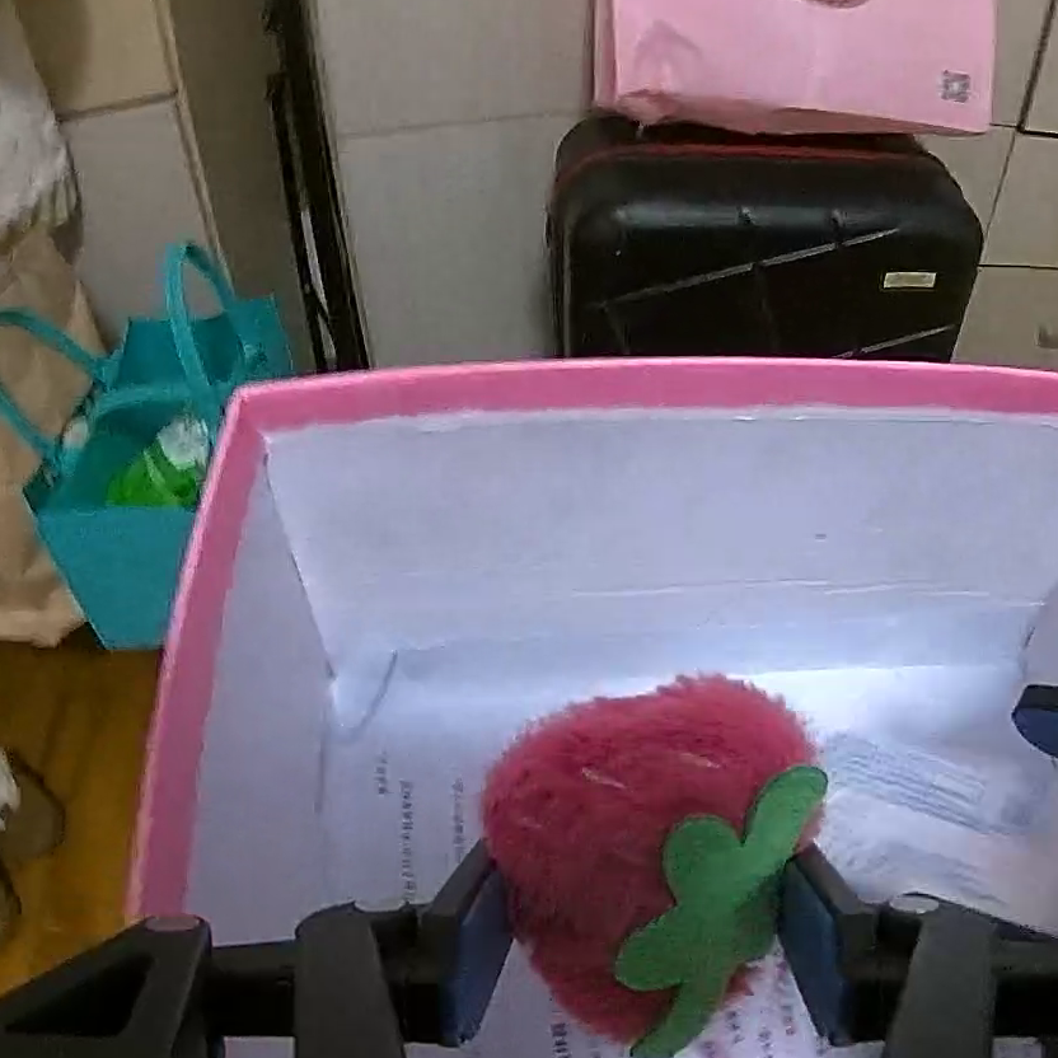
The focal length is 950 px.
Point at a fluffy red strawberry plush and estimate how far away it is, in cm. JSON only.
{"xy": [623, 822], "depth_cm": 14.2}
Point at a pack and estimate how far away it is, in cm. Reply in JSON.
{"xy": [928, 791], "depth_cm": 24.2}
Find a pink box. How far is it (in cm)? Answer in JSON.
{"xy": [698, 374], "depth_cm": 18.1}
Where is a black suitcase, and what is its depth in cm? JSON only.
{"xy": [763, 237], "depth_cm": 69.1}
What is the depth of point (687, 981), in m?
0.142
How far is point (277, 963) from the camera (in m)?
0.094
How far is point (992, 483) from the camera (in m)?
0.207
